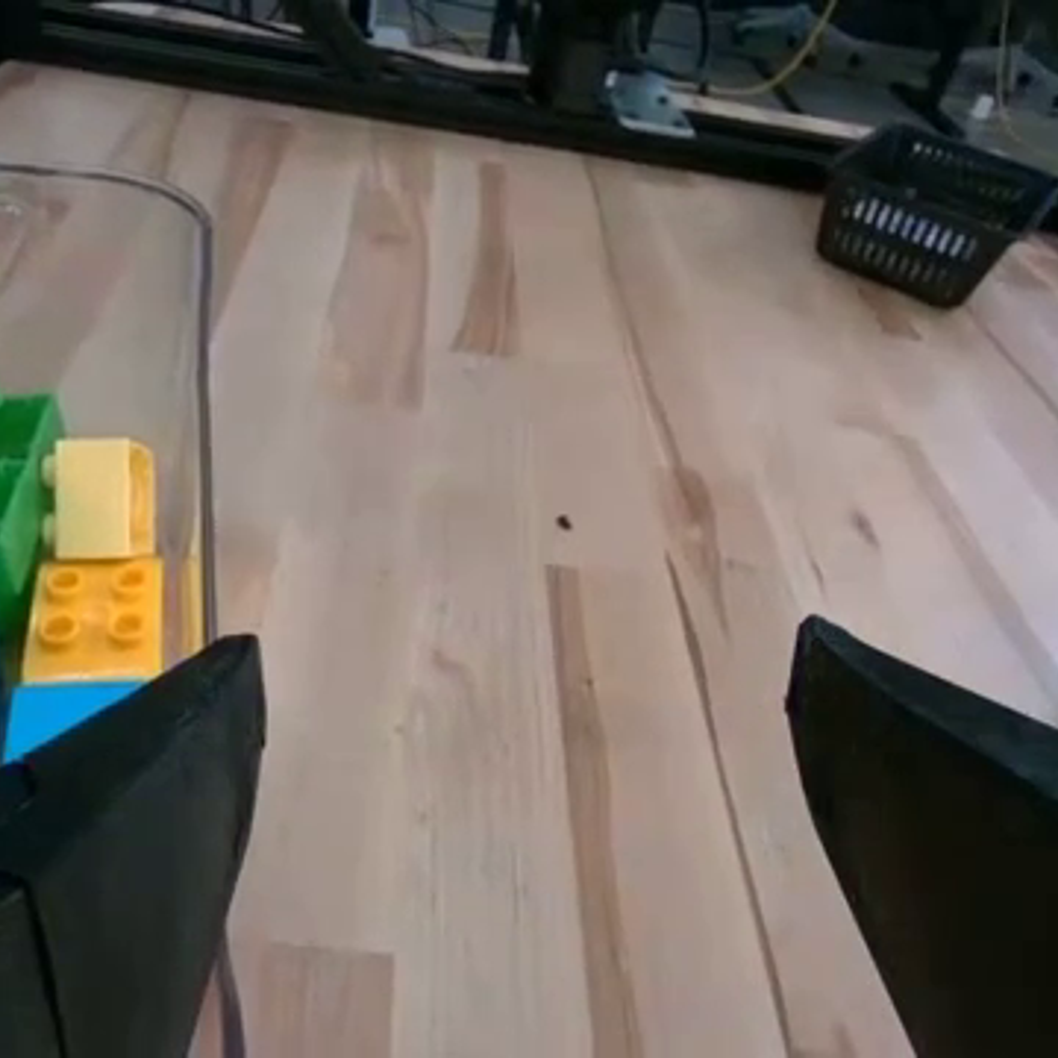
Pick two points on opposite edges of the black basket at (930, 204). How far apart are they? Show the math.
Physical size ≈ 10.2 cm
Edges: (829, 171), (1007, 247)
Apparent size = √((1007 − 829)² + (247 − 171)²) = 194 px
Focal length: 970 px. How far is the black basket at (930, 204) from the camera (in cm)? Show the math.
Distance from the camera = focal length × physical size ÷ apparent size = 970 × 10.2 ÷ 194 = 51.0 cm
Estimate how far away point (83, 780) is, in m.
0.07
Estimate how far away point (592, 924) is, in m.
0.23
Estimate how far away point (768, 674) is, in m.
0.30
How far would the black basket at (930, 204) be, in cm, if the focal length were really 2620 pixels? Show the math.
Distance from the camera = focal length × physical size ÷ apparent size = 2620 × 10.2 ÷ 194 = 137.8 cm
